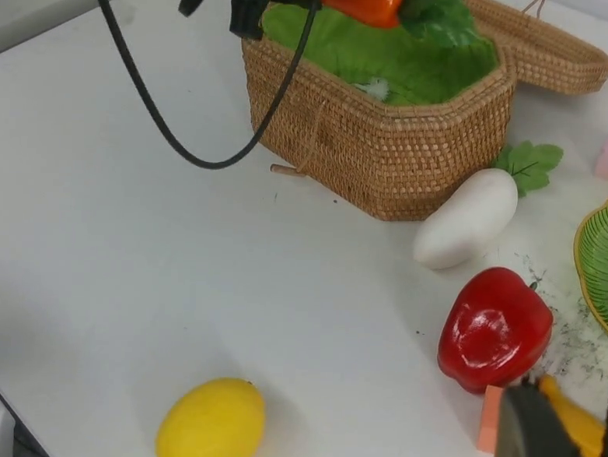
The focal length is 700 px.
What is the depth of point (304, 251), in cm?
66.6
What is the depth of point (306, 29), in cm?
60.5
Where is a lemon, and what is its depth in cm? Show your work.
Location: (211, 433)
Endpoints: (156, 435), (263, 435)
Span in the image = 263 − 156 = 107 px
Physical span ≈ 7.5 cm
Depth = focal length × physical span ÷ span in the image = 700 × 7.5 ÷ 107 = 49.1 cm
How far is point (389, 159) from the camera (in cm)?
61.5
